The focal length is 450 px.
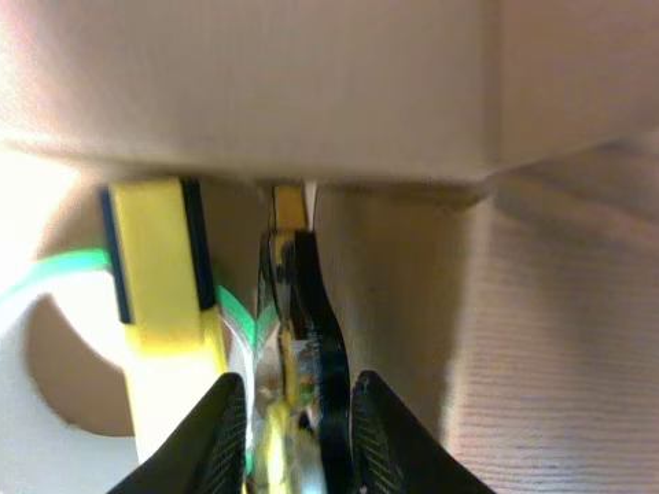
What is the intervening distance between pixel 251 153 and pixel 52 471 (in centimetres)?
14.0

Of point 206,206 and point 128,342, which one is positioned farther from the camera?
point 206,206

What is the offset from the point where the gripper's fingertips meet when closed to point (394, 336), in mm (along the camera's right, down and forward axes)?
(24, -11, 24)

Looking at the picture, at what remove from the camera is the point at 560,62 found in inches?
8.39

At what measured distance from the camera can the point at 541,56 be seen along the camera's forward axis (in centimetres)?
20.9

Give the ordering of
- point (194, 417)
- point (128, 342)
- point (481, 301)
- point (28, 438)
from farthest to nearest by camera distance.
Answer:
point (481, 301), point (28, 438), point (128, 342), point (194, 417)

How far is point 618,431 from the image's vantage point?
10.29 inches

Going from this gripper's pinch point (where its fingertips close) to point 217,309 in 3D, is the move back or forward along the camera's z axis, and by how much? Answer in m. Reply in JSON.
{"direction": "forward", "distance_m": 0.022}

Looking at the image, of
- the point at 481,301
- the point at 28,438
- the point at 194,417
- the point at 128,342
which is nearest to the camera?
the point at 194,417

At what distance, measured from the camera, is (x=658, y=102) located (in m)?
0.235

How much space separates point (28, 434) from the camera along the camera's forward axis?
14.3 cm

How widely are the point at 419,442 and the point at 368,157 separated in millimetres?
49

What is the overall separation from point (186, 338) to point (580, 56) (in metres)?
0.218

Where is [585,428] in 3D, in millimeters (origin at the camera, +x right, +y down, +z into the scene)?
(140, 100, 253)

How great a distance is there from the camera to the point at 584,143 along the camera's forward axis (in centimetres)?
22.4

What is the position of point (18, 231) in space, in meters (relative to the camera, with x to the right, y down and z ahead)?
(-0.111, -0.006, 0.150)

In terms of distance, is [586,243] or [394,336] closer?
[394,336]

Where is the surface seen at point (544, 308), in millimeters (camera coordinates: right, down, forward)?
(107, 31, 232)

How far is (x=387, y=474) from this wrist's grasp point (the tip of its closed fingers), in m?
0.033

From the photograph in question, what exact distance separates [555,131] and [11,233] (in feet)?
0.771

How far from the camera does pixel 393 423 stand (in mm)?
70

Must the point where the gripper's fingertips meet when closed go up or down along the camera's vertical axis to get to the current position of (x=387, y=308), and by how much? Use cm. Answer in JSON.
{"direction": "up", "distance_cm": 1.8}

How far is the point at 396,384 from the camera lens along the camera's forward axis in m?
0.116

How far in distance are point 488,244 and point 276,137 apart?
6.40 inches

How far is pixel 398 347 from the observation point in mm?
116

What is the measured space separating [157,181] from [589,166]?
0.211m

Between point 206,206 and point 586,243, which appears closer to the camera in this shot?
point 206,206
